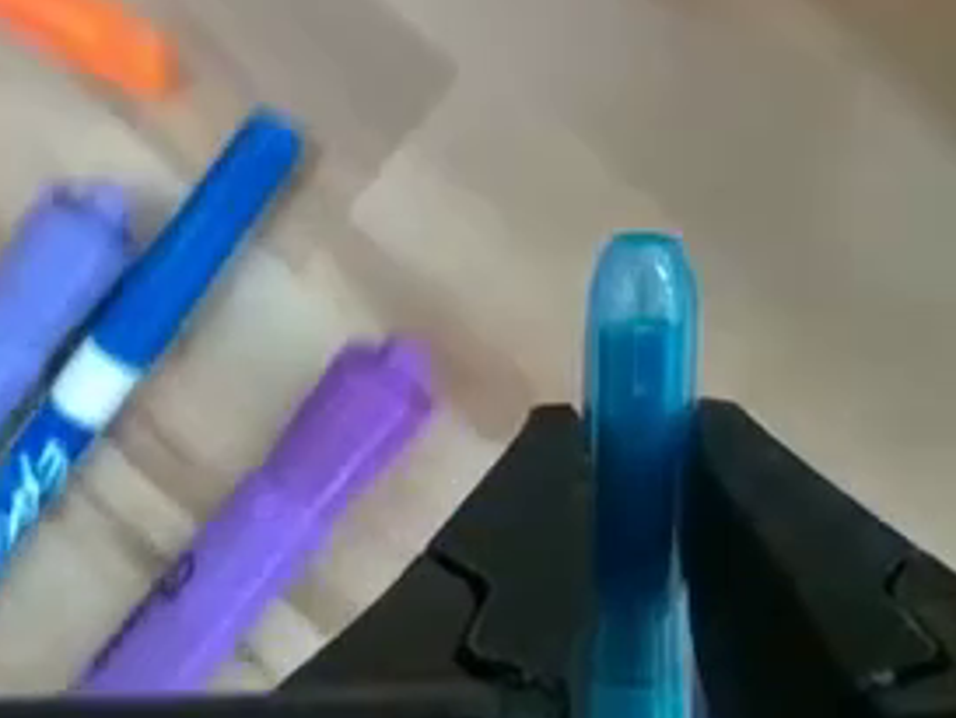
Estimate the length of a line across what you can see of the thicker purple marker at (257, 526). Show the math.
True size ≈ 1.7 cm
Endpoints: (225, 501), (307, 566)
Apparent size = sqrt((307 - 225)^2 + (566 - 501)^2) = 105 px
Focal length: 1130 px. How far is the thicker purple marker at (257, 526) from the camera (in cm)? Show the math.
Distance = focal length * true size / apparent size = 1130 * 1.7 / 105 = 18.3 cm
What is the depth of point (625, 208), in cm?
18.4
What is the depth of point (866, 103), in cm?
17.9
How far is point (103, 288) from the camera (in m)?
0.182
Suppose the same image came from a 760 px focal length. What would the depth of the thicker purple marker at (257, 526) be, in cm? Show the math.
Distance = focal length * true size / apparent size = 760 * 1.7 / 105 = 12.3 cm
